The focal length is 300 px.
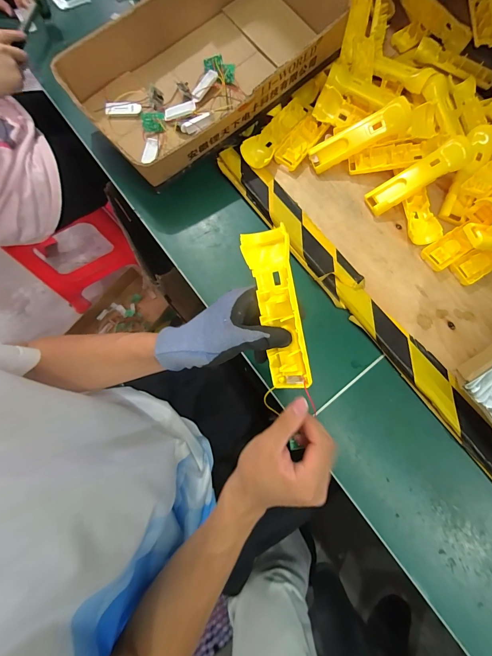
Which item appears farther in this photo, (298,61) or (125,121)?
(125,121)

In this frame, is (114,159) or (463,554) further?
(114,159)

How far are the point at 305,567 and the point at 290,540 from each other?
6.3cm

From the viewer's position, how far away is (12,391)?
29.7cm

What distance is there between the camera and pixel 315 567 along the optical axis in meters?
0.996

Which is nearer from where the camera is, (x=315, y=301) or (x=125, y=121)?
(x=315, y=301)

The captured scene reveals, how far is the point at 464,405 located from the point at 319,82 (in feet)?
1.934

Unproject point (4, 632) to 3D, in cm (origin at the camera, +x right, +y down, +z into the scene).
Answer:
(-13.5, 17.2, 20.4)

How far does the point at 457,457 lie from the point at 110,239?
3.443ft

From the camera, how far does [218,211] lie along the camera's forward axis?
0.492 meters

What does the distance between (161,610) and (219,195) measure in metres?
0.540

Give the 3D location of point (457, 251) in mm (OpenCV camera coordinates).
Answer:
(333, -123, 427)

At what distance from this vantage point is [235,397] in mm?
534

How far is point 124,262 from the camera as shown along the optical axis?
3.726 ft

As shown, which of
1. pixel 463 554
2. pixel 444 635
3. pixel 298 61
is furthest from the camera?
pixel 444 635

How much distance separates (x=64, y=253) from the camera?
1329 millimetres

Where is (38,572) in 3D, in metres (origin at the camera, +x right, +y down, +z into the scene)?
(-0.131, 0.155, 0.225)

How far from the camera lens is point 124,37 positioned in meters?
0.464

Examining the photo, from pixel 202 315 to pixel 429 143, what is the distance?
1.516 ft

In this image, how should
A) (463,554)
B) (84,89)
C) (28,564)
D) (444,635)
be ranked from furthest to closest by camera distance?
1. (444,635)
2. (84,89)
3. (463,554)
4. (28,564)

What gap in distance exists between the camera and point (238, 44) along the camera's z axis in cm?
50.3

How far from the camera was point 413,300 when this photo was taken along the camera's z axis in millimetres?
425

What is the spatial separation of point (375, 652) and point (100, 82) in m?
1.287
